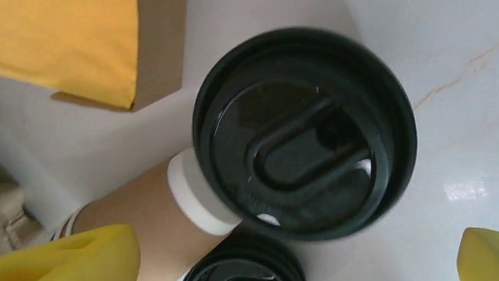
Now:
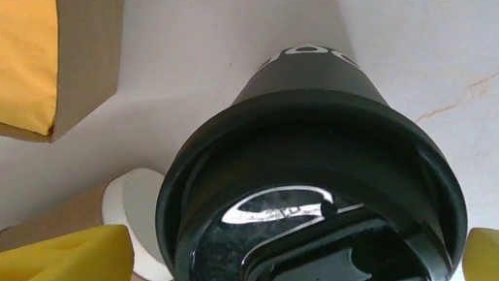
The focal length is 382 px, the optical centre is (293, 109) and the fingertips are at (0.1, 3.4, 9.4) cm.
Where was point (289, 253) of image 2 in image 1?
[276, 133]
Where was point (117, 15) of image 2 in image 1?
[181, 26]
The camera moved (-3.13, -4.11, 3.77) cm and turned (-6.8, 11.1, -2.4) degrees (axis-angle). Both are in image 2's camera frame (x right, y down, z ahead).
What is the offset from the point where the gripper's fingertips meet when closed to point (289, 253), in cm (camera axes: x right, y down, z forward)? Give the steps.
Match in image 1: (276, 133)
Lens distortion: small
With the camera's turn undone = (276, 133) rotated by (6.8, -11.1, 2.4) degrees = (200, 85)
Shift in y = 85 - 253 = -168 px
Pixels from centre = 85 - 109 = -24 px
Depth = (focal length · move down - pixels from centre · move ahead) / shift = (382 · (-4.11) - (-24) · 3.77) / (-168) = (-1570.02 - (-90.48)) / (-168) = -1479.54 / (-168) = 8.8 cm
Right of the camera = (x - centre x) · depth / focal length = (289 - 293) · 8.8 / 382 = -0.1 cm
Down from the camera = (y - centre y) · depth / focal length = (253 - 109) · 8.8 / 382 = 3.3 cm
From the fingertips = (right, down, depth) - fingertips = (-0.1, 3.3, 8.8) - (0.1, 3.4, 9.4) = (-0.2, -0.1, -0.6) cm
If I closed now, would that point be between the fingertips? yes
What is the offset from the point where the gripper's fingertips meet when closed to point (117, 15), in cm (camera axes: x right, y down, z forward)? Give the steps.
Match in image 1: (181, 26)
Lens distortion: small
With the camera's turn undone = (181, 26) rotated by (6.8, -11.1, 2.4) degrees = (94, -39)
Shift in y = -39 - 15 = -54 px
Pixels from centre = -39 - 109 = -148 px
Depth = (focal length · move down - pixels from centre · move ahead) / shift = (382 · (-4.11) - (-148) · 3.77) / (-54) = (-1570.02 - (-557.96)) / (-54) = -1012.06 / (-54) = 18.7 cm
Right of the camera = (x - centre x) · depth / focal length = (117 - 293) · 18.7 / 382 = -8.6 cm
Down from the camera = (y - centre y) · depth / focal length = (15 - 109) · 18.7 / 382 = -4.6 cm
From the fingertips = (right, down, depth) - fingertips = (-8.6, -4.6, 18.7) - (0.1, 3.4, 9.4) = (-8.7, -8.0, 9.3) cm
If I closed now, would that point be between the fingertips? no
